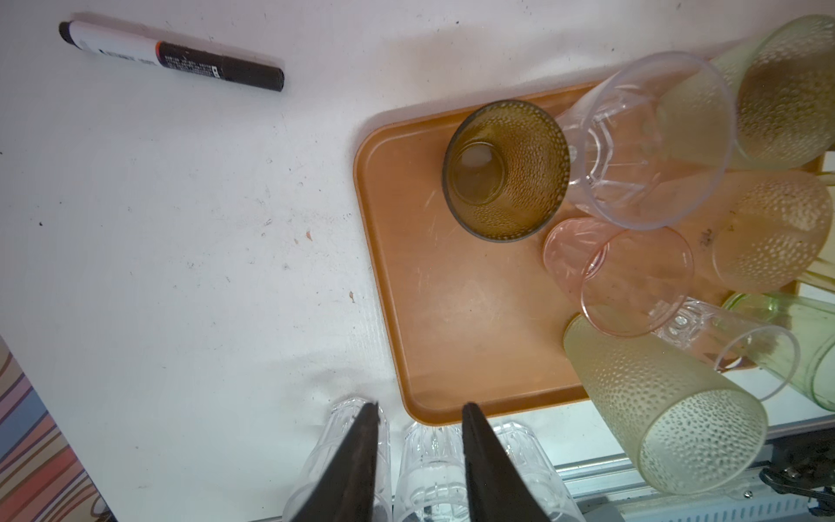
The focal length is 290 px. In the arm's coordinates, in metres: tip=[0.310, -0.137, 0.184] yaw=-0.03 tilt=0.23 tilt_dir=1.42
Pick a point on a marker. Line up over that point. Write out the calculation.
Marker: pixel (94, 38)
Spot straight below the gripper: (410, 270)
Error right in the image: about -0.214 m
Error up in the image: about 0.161 m
Image right, in the arm's axes = (cos(yaw), sin(yaw)) = (cos(-0.03), sin(-0.03)) = (1.000, -0.030)
Image up, in the arm's axes = (-sin(yaw), cos(yaw)) = (0.030, 1.000)
Move = error right * image right + error up * image up = -0.214 * (1.000, -0.030) + 0.161 * (0.030, 1.000) = (-0.209, 0.167) m
New position = tip + move = (0.310, -0.137) + (-0.209, 0.167) = (0.101, 0.030) m
Distance to move = sqrt((-0.209)^2 + 0.167^2) = 0.268 m
Lined up already (within 0.02 m)? 0.268 >= 0.02, so no
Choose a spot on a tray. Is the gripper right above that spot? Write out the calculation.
Tray: pixel (476, 310)
Spot straight below the gripper: (410, 270)
Error right in the image: about 0.062 m
Error up in the image: about -0.038 m
Image right, in the arm's axes = (cos(yaw), sin(yaw)) = (cos(-0.03), sin(-0.03)) = (1.000, -0.030)
Image up, in the arm's axes = (-sin(yaw), cos(yaw)) = (0.030, 1.000)
Move = error right * image right + error up * image up = 0.062 * (1.000, -0.030) + (-0.038) * (0.030, 1.000) = (0.061, -0.040) m
New position = tip + move = (0.310, -0.137) + (0.061, -0.040) = (0.371, -0.177) m
Distance to move = sqrt(0.061^2 + (-0.040)^2) = 0.073 m
Lined up (within 0.02 m)? 0.073 >= 0.02, so no
